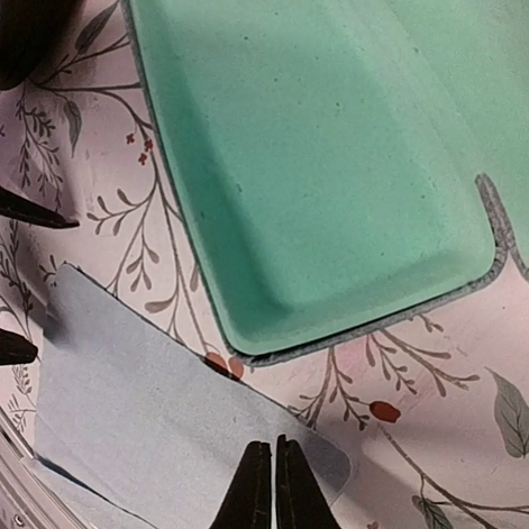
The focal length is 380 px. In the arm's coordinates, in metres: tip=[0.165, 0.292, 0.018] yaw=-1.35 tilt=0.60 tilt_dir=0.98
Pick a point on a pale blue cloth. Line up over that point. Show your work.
Pale blue cloth: pixel (144, 430)
Where the gripper would land: (287, 438)
Offset right in the picture: about -0.057 m
Offset up in the picture: about -0.011 m, ignoring height (the point only appears above the landing spot because of the viewpoint)
Picture right, in the arm's axes = (cos(yaw), sin(yaw)) = (cos(-1.35), sin(-1.35)) = (0.219, -0.976)
Picture up, in the arm's axes = (-sin(yaw), cos(yaw)) = (0.976, 0.219)
Move = offset right * picture right + offset up * picture up = -0.057 * (0.219, -0.976) + (-0.011) * (0.976, 0.219) = (-0.023, 0.053) m
Goal = tip + move = (0.165, 0.292) + (-0.023, 0.053) = (0.142, 0.345) m
Length of the move = sqrt((-0.023)^2 + 0.053^2) = 0.058 m
Already lined up (within 0.02 m)? 0.058 >= 0.02, so no
